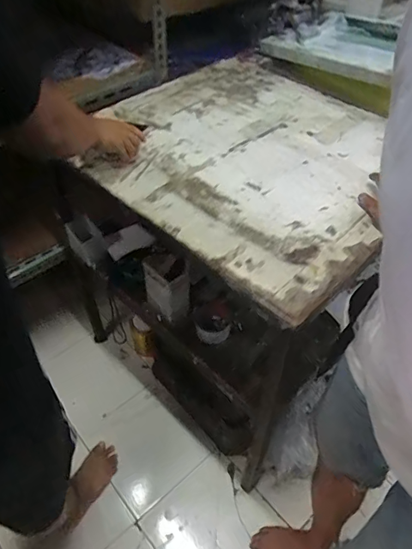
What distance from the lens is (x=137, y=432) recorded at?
1.305m

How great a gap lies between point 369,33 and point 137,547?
1.594 meters

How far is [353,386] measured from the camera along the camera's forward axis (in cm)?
60.1

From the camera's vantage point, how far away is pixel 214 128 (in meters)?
0.980

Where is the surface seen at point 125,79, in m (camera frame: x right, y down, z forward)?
(-0.201, -0.484, 1.066)

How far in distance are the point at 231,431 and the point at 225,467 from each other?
0.108 metres

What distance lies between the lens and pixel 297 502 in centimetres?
115.3

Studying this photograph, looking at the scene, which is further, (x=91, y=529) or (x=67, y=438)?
(x=91, y=529)

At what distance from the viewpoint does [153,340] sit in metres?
1.250

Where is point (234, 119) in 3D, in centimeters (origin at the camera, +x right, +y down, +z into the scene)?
(6.7, -36.3, 100.4)

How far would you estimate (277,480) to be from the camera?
3.888 feet

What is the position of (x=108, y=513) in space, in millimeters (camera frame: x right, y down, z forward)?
(-261, 640, 1152)

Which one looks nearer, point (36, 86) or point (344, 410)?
point (36, 86)

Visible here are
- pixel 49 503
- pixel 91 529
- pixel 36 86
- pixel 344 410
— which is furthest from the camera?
pixel 91 529

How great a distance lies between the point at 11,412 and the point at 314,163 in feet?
2.536

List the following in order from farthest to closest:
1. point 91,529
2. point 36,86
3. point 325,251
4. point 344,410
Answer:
point 91,529
point 325,251
point 344,410
point 36,86

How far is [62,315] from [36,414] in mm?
562

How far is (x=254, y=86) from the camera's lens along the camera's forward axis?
1112 millimetres

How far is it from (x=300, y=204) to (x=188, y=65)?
2.097 feet

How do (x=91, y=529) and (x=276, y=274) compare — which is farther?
(x=91, y=529)

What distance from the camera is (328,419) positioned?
697 millimetres

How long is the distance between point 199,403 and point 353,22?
123.1 cm

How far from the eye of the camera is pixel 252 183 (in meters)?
0.842
